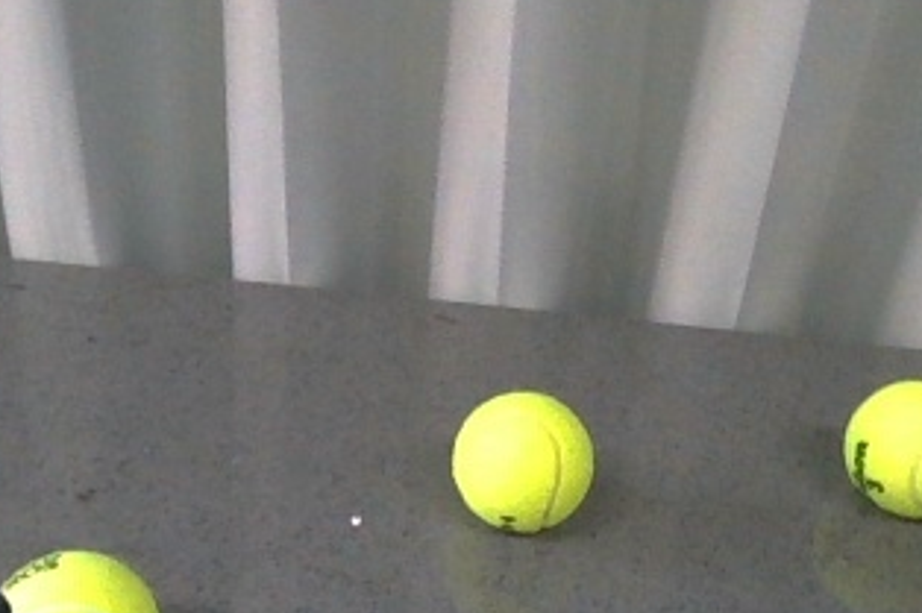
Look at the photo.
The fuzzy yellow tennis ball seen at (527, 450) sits 54 centimeters from the camera.
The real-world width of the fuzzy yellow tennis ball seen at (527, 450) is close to 6 centimeters.
